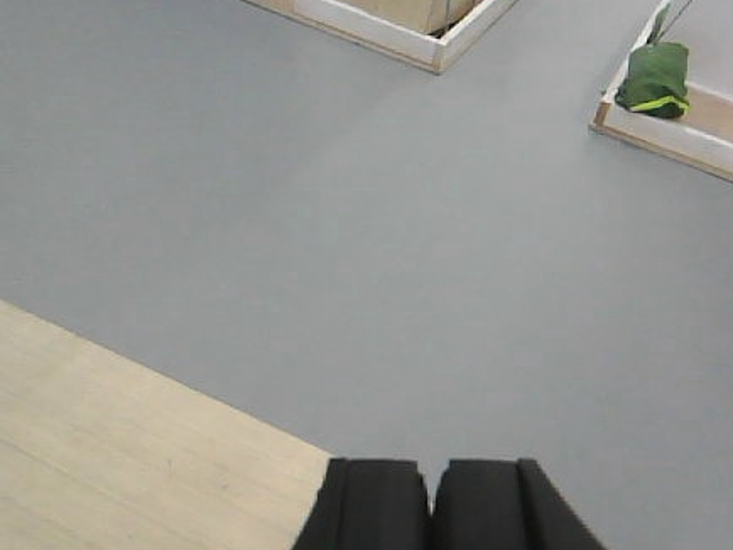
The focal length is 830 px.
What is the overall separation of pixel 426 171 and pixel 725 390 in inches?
35.67

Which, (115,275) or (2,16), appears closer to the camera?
(115,275)

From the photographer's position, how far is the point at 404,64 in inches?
102.33

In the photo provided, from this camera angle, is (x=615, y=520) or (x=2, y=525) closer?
(x=2, y=525)

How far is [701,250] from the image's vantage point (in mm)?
2085

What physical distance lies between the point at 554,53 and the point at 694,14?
46.6cm

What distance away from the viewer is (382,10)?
8.642ft

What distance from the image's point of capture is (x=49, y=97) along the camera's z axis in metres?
2.131

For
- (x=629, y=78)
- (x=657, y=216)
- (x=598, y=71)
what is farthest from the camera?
(x=598, y=71)

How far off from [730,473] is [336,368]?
0.766 meters

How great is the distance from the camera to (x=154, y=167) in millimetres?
1965

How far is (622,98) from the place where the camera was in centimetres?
245.7

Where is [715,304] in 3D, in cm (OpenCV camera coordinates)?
(81.8, 6.8, 192.1)

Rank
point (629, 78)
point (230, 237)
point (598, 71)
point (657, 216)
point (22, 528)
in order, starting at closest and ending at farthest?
1. point (22, 528)
2. point (230, 237)
3. point (657, 216)
4. point (629, 78)
5. point (598, 71)

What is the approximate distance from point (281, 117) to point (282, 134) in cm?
8.5

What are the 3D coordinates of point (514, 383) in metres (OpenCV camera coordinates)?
(0.287, 0.212, 1.615)

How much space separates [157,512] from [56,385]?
30.9 cm

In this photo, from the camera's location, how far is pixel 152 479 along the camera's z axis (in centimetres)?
130.1

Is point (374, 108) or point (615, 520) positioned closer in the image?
point (615, 520)

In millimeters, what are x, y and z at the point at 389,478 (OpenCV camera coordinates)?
(3, 26, 107)

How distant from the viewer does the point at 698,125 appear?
259.5 centimetres

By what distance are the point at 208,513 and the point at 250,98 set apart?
51.68 inches

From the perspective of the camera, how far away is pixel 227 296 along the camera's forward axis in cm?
167.1
